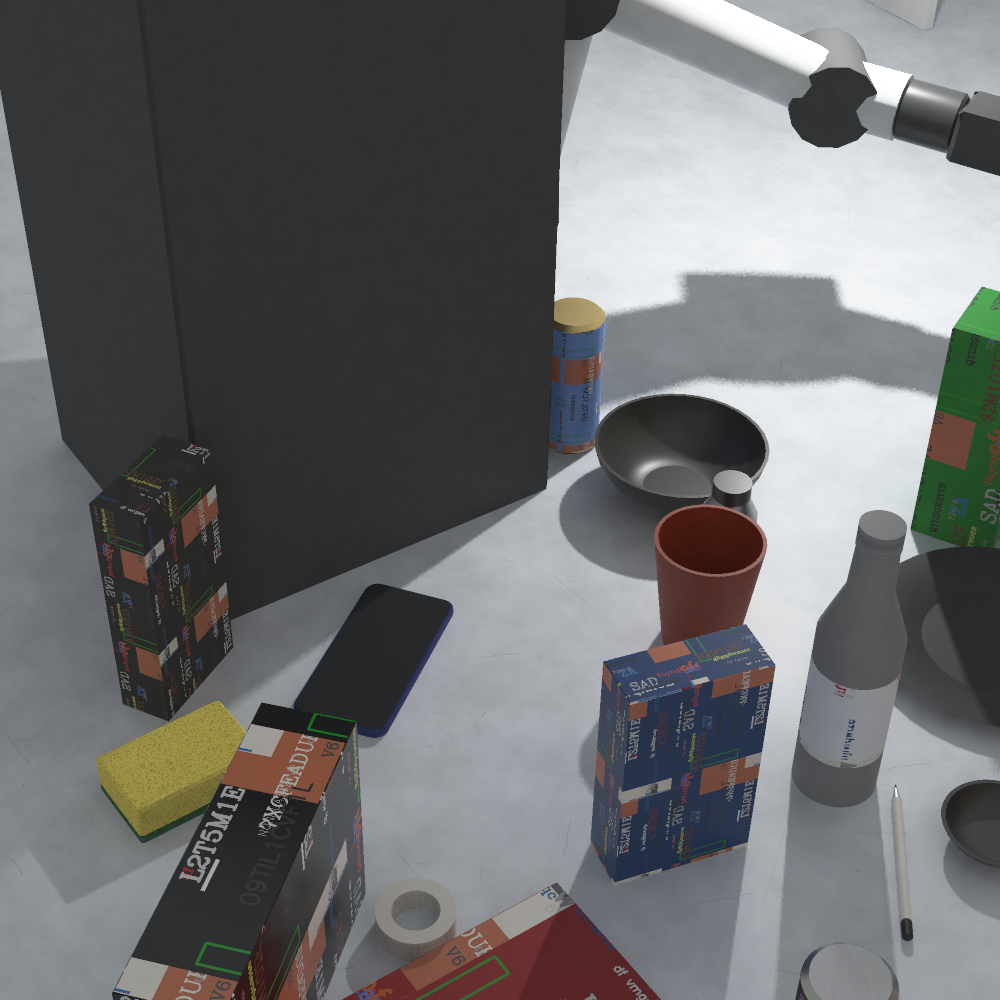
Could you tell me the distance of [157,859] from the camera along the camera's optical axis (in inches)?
45.96

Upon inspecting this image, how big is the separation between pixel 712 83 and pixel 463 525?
2.988 feet

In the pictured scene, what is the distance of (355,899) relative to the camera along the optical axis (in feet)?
3.679

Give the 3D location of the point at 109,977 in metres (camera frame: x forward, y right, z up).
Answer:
(1.093, -0.246, -0.301)

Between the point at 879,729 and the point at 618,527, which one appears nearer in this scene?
the point at 879,729

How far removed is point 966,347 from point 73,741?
0.732 m

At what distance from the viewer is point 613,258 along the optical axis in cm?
179.6

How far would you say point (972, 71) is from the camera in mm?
2167

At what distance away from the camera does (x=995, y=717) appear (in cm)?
126.5

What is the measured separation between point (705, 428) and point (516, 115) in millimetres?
384

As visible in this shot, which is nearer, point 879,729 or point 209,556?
point 879,729

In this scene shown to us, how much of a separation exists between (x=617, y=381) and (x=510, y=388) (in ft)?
0.804

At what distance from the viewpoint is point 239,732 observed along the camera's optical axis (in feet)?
3.989

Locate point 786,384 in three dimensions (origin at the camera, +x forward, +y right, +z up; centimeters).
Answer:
(162.0, 26.8, 10.8)

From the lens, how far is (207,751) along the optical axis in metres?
1.201

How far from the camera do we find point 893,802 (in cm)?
120.9

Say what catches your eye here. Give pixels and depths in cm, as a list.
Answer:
- bowl [676,449]: 152.2 cm
- cup [708,552]: 133.7 cm

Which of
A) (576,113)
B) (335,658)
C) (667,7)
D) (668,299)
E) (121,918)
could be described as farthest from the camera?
(576,113)
